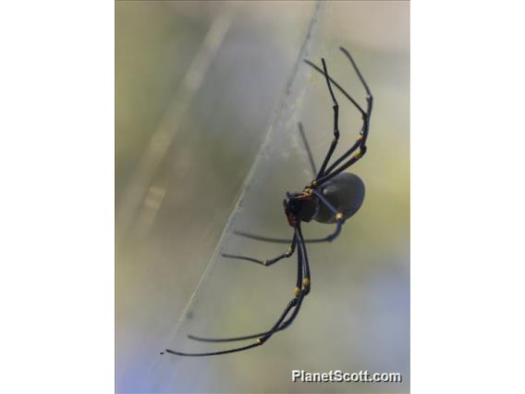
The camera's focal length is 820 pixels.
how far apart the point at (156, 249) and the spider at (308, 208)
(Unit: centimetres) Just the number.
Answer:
5.8
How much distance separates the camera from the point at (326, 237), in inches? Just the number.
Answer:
11.9
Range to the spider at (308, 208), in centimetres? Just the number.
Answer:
29.8
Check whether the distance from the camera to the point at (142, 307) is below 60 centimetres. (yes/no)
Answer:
yes
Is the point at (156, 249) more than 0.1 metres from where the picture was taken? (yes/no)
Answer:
yes
